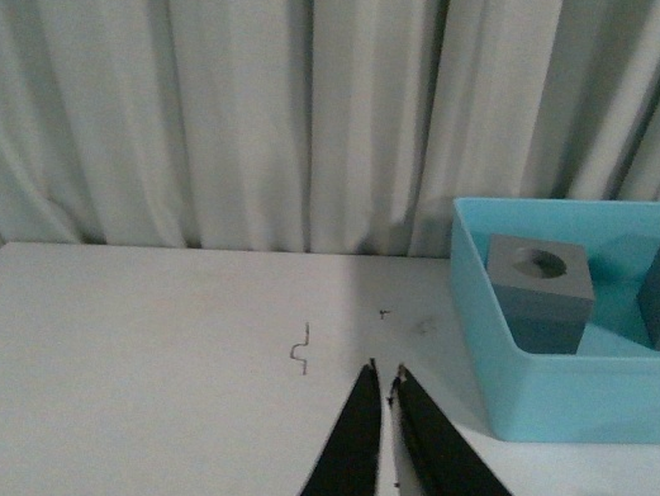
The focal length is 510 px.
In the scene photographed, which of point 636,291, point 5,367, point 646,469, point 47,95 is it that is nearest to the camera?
point 646,469

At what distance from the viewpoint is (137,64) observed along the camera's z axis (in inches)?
19.28

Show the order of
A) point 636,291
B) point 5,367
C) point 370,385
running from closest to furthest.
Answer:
point 370,385 → point 5,367 → point 636,291

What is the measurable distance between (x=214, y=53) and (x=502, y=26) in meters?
0.26

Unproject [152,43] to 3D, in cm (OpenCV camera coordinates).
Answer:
(-16.9, -19.4, 48.4)

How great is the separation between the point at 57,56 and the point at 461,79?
0.38 m

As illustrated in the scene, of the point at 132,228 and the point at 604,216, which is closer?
the point at 604,216

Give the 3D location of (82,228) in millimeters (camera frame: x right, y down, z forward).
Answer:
(-310, -24, 632)

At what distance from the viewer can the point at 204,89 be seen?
1.628ft

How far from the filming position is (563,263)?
0.46 meters

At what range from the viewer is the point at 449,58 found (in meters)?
0.47

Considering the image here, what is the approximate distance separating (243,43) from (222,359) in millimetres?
295

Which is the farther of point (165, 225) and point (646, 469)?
point (165, 225)

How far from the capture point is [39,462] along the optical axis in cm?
37.9

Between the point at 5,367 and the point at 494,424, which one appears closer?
the point at 494,424

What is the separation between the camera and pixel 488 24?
43.8 centimetres

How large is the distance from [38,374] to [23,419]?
51 millimetres

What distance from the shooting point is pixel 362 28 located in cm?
45.5

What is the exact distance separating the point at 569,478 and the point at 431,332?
0.586 ft

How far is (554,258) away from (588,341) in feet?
0.33

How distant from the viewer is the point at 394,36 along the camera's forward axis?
465 mm

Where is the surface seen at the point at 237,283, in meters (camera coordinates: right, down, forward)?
(-0.105, 0.040, 0.572)

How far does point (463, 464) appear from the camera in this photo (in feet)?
0.23
